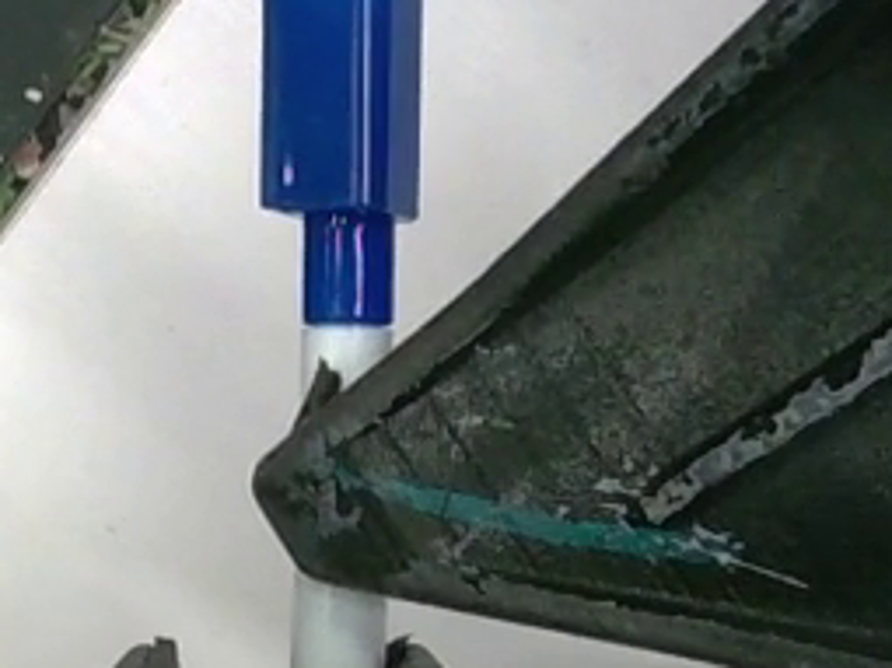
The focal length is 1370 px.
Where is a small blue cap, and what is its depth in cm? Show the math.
Position in the image: (344, 12)
Edges: (264, 85), (418, 85)
Apparent size = 418 − 264 = 154 px
Physical size ≈ 1.4 cm
Depth = focal length × physical size ÷ apparent size = 1370 × 1.4 ÷ 154 = 12.5 cm
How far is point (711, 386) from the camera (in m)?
0.105
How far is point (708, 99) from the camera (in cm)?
9.8
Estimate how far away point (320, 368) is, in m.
0.128
